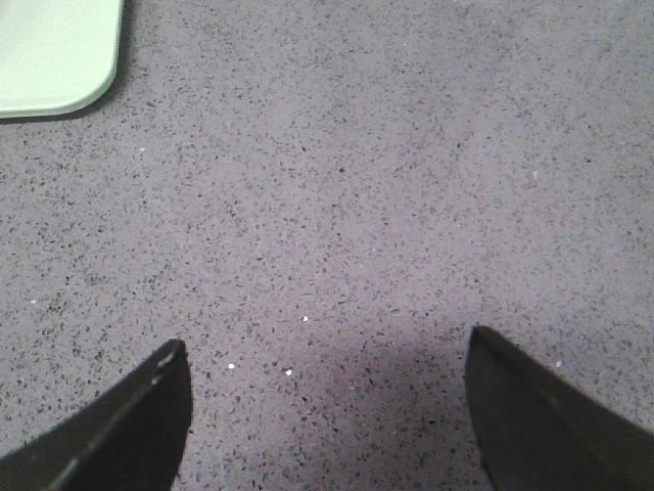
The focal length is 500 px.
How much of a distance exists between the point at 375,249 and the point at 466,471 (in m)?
0.113

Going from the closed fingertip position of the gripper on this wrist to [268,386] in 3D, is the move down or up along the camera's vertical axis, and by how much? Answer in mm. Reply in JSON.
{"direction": "down", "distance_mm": 40}

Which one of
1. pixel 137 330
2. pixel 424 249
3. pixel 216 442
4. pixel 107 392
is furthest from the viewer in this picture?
pixel 424 249

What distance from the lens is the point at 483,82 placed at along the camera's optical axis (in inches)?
12.86

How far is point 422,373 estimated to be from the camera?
0.243 metres

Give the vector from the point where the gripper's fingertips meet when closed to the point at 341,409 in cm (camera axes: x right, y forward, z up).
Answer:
(0.5, 11.8, -5.0)

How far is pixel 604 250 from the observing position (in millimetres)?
276

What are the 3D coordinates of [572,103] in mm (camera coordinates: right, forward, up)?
(157, 321, 82)

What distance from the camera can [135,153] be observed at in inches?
11.56

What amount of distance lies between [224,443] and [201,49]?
0.241 metres

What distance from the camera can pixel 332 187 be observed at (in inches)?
11.33

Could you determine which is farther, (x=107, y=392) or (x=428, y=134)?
(x=428, y=134)

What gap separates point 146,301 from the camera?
0.255m

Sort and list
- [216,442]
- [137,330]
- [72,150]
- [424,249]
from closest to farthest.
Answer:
[216,442]
[137,330]
[424,249]
[72,150]

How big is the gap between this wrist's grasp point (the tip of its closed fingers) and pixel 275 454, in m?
0.130

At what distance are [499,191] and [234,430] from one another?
0.191m

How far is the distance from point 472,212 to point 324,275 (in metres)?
0.092

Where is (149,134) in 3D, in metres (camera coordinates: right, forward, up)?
(-0.103, 0.300, 0.059)

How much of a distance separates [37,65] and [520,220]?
30.8 centimetres

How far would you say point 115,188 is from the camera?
11.15 inches

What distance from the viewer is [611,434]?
72mm

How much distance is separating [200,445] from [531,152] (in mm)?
242

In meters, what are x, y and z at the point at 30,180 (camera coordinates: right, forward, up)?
(-0.164, 0.284, 0.030)

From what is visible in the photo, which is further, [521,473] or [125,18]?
[125,18]

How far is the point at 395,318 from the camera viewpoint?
255 mm

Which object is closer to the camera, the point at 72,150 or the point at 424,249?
the point at 424,249

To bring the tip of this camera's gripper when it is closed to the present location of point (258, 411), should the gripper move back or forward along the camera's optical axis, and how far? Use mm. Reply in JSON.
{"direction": "forward", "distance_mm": 116}
